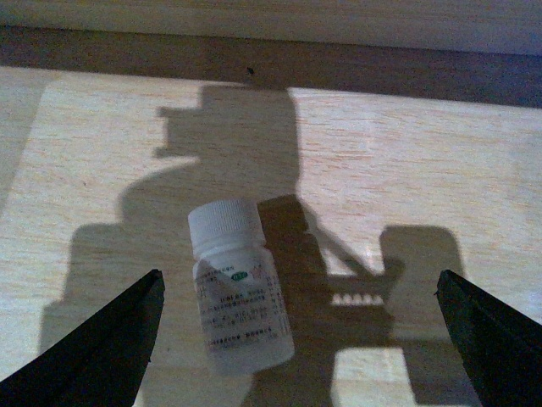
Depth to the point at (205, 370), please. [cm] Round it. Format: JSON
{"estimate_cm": 13}

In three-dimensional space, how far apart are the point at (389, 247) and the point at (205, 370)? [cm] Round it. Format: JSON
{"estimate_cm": 9}

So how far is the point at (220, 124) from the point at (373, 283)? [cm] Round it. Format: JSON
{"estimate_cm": 10}

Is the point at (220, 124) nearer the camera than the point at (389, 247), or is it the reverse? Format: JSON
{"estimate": "point at (389, 247)"}

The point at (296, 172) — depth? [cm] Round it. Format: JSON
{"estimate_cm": 15}

